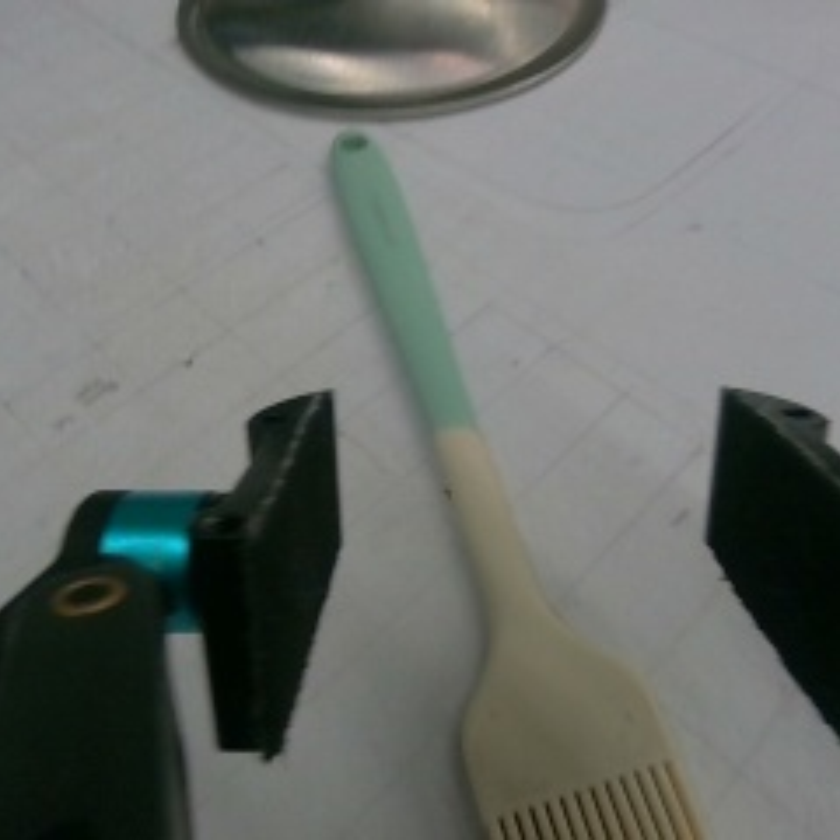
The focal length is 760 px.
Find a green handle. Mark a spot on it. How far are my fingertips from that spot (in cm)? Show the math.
Where the fingertips would meet: pixel (507, 463), depth ≈ 11.2 cm
Green handle: pixel (372, 201), depth ≈ 19.9 cm
Forward = object depth − fingertip depth = 19.9 − 11.2 = 8.7 cm
Right of the fingertips ≈ -2.8 cm
Down from the fingertips ≈ -6.3 cm
Total distance = √(forward² + right² + down²) = √(8.7² + (-2.8)² + (-6.3)²) = 11.1 cm
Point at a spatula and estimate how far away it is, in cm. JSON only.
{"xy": [568, 754], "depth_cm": 12.1}
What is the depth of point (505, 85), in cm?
22.5
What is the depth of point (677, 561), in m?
0.141
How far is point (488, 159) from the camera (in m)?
0.210
